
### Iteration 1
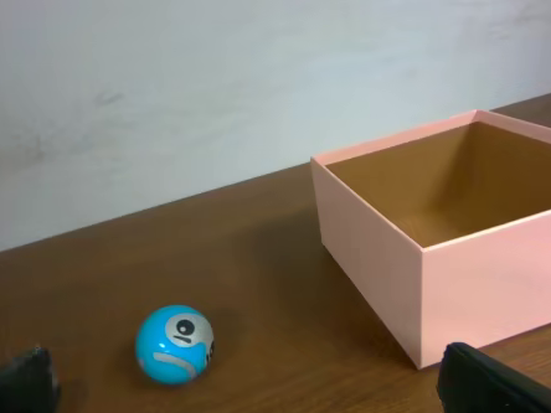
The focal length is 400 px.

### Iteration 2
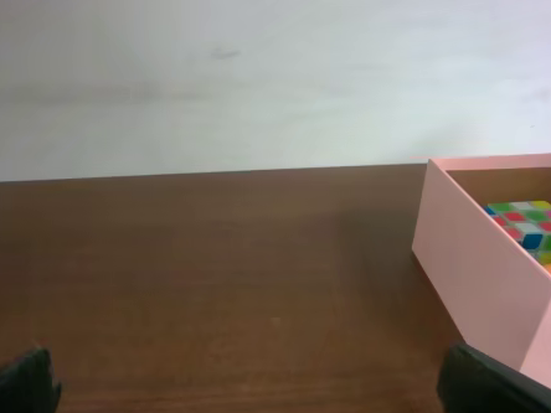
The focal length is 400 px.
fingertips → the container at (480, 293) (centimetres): 25
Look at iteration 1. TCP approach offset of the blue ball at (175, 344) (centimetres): 15
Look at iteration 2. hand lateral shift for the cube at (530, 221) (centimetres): right by 24
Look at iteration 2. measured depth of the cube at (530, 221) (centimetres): 35
